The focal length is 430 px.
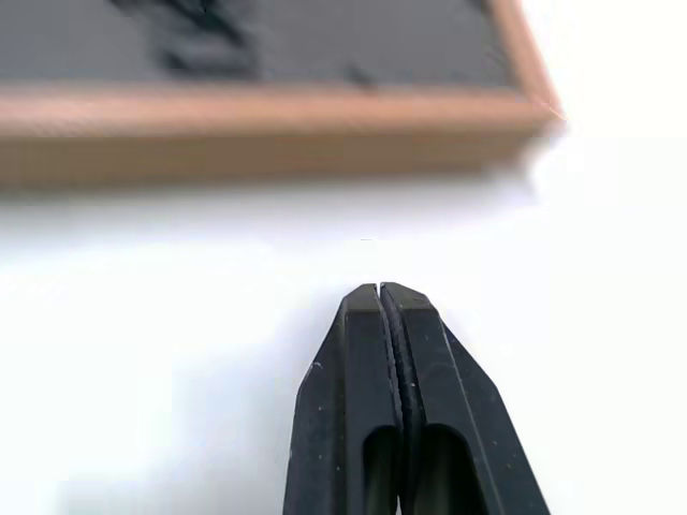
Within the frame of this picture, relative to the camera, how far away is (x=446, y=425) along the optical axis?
0.06 m

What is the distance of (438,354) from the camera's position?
0.07 meters

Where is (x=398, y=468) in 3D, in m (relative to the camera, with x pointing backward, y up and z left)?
(-0.062, -0.031, -0.009)

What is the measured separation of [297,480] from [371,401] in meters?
0.01

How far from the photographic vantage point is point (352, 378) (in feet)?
0.20

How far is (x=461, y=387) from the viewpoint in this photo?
62mm

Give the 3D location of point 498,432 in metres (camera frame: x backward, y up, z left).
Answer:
(-0.059, -0.025, -0.023)

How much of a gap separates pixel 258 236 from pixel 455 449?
69 millimetres

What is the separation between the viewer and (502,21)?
0.12m

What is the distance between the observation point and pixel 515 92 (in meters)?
0.11

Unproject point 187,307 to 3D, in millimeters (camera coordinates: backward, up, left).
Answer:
(-98, -12, 35)

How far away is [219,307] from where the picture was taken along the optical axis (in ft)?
0.33

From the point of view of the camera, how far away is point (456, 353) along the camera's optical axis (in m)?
0.07

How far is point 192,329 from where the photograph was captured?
0.10 meters
